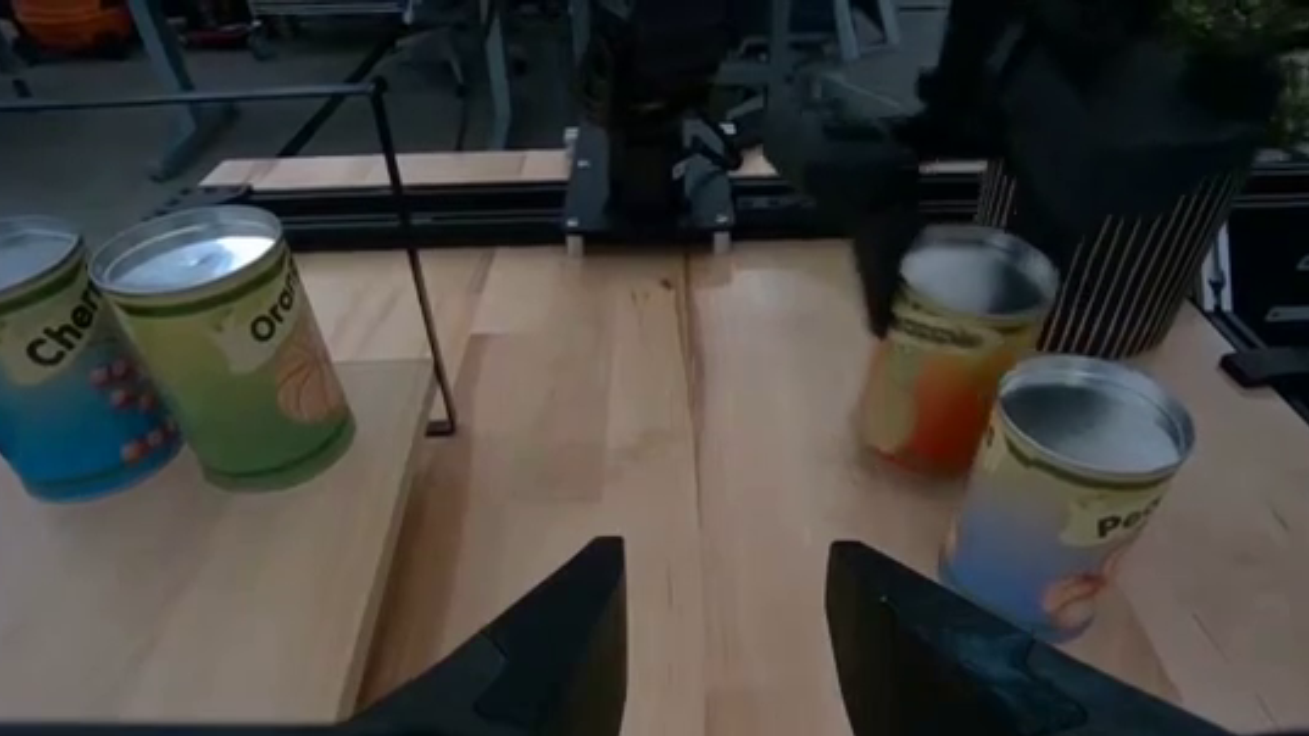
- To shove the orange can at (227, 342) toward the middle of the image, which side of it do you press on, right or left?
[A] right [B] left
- B
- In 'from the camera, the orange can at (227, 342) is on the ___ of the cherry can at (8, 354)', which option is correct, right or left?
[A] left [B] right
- B
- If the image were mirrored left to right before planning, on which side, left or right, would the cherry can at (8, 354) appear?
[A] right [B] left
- A
